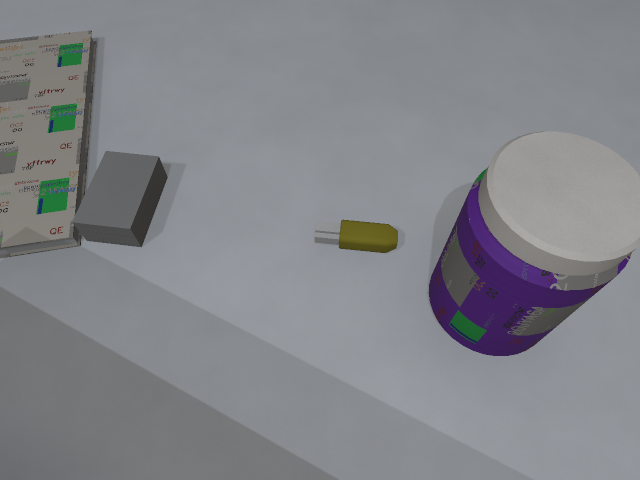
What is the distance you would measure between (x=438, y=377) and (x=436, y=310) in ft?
0.12

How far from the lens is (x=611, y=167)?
0.19 m

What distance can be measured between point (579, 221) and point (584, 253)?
1.4cm

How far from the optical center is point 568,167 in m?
0.19

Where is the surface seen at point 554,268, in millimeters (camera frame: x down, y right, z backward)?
(10, 86, -175)

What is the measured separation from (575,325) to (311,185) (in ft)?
0.58

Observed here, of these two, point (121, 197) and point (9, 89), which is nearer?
point (121, 197)

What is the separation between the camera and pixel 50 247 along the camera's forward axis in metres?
0.29

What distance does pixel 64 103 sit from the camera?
33.9cm

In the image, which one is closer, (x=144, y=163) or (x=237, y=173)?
(x=144, y=163)

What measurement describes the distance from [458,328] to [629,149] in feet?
0.66

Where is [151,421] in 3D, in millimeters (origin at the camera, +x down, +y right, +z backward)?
(91, -84, -239)

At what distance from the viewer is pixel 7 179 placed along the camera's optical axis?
0.30 m

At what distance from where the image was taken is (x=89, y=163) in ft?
1.07

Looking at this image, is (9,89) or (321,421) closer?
(321,421)

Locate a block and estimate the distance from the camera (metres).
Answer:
(121, 199), 0.284 metres

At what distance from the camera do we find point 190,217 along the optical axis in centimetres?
30.3

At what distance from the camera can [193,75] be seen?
371mm
